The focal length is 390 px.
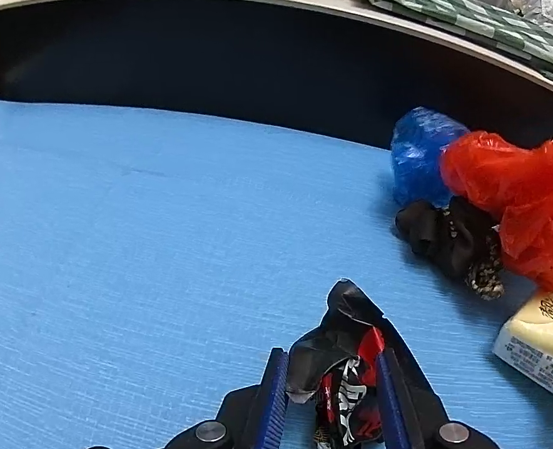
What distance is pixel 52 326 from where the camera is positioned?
0.15m

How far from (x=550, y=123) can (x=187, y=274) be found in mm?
284

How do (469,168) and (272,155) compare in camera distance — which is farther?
(272,155)

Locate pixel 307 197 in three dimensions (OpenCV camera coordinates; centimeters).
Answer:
(1.9, -1.7, 23.4)

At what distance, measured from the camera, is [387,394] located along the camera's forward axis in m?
0.08

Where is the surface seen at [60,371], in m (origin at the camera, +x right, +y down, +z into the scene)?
(-0.094, 0.058, 0.137)

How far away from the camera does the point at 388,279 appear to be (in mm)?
195

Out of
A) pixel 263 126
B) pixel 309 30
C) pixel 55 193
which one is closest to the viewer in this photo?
pixel 55 193

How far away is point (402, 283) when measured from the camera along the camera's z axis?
19.3cm

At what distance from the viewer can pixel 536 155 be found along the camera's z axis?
0.14 m

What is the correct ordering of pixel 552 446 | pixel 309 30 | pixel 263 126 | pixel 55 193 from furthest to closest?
pixel 263 126 → pixel 309 30 → pixel 55 193 → pixel 552 446

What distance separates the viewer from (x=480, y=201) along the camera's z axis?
168mm

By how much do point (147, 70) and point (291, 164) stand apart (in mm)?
139

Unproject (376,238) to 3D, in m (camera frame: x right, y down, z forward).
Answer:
(0.057, 0.008, 0.216)

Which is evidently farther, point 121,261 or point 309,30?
point 309,30

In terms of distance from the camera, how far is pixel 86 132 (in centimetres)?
26.3

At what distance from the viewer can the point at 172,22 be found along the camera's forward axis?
0.25m

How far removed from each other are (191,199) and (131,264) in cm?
5.6

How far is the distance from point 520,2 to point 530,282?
66.72 inches

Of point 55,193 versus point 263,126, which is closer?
point 55,193

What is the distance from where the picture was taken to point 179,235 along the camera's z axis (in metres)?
0.20

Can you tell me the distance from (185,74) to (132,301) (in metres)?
0.18

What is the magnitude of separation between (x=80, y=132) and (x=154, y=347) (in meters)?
0.19
